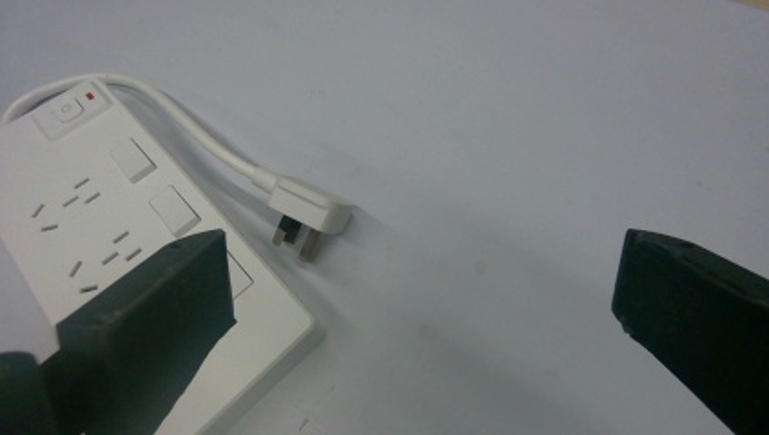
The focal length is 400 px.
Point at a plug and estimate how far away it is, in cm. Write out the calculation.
Location: (311, 207)
Endpoints: (269, 203), (329, 233)
Size in the image = √((329 - 269)² + (233 - 203)²) = 67 px
Physical size ≈ 3.3 cm
Distance = focal length · physical size / size in the image = 400 · 3.3 / 67 = 19.7 cm
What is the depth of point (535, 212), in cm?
21.6
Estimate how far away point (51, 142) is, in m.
0.219
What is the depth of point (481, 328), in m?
0.189
